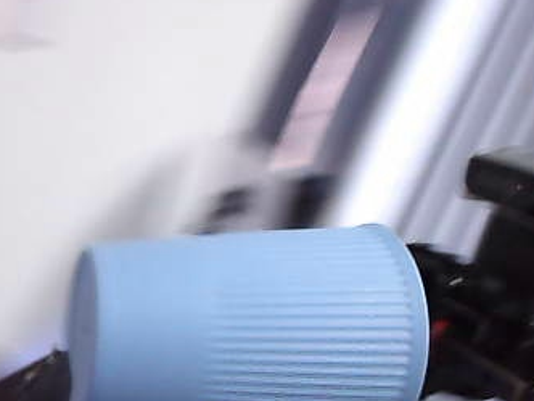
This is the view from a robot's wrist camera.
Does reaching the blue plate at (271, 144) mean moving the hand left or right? I can't find the blue plate in this picture.
Find a held blue cup. Give the pixel, then the depth in m. (250, 330), 0.24 m
